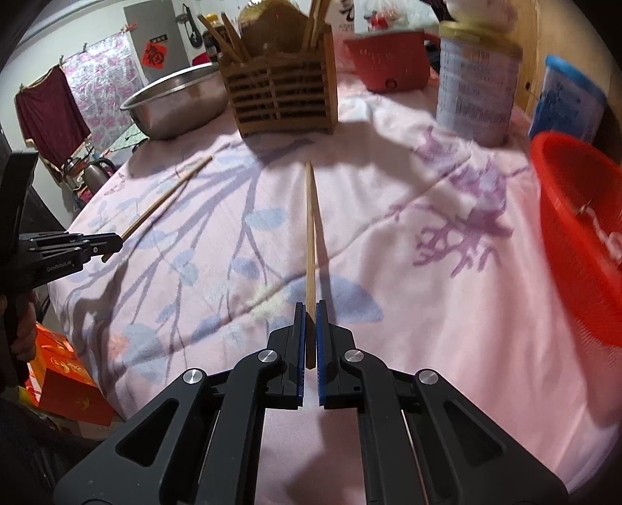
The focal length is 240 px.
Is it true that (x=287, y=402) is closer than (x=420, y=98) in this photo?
Yes

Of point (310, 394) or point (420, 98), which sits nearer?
point (310, 394)

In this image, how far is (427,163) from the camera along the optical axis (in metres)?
0.23

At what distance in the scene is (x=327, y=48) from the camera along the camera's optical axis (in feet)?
0.69

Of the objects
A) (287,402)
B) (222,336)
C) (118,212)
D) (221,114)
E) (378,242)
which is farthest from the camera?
(221,114)

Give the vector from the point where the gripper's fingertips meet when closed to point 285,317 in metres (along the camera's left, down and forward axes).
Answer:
(0.018, 0.008, 0.021)

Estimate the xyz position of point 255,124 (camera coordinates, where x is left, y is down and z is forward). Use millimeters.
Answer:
(81, -178, 304)

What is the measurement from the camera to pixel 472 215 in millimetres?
179

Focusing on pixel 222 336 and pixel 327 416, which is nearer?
pixel 327 416

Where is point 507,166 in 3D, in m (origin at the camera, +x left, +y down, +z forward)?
(-0.244, -0.102, 0.211)

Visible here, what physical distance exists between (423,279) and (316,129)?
25.6 centimetres

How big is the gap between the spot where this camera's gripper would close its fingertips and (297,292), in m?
0.03

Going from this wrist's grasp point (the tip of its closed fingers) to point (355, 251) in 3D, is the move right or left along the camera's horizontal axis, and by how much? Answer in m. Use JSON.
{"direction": "right", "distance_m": 0.031}

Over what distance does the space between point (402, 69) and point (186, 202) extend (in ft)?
1.38

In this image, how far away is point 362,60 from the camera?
0.34 m

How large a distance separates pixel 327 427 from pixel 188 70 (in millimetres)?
740

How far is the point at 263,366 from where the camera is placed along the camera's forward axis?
0.07 meters

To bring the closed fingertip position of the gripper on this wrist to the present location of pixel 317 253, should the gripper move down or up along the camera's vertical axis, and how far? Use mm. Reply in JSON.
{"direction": "up", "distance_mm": 33}

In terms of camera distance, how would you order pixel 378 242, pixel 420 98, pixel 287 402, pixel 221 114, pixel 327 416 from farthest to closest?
pixel 221 114
pixel 420 98
pixel 378 242
pixel 327 416
pixel 287 402

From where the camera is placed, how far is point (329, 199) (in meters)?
0.21

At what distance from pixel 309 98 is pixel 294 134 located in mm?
61

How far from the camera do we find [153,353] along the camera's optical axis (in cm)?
13.7

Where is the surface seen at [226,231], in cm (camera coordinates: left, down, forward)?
(7.8, -1.5, 20.8)

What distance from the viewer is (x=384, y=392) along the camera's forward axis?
60mm

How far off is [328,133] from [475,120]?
8.34 inches

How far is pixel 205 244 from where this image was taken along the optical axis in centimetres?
20.1

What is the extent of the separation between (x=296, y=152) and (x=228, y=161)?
0.303ft
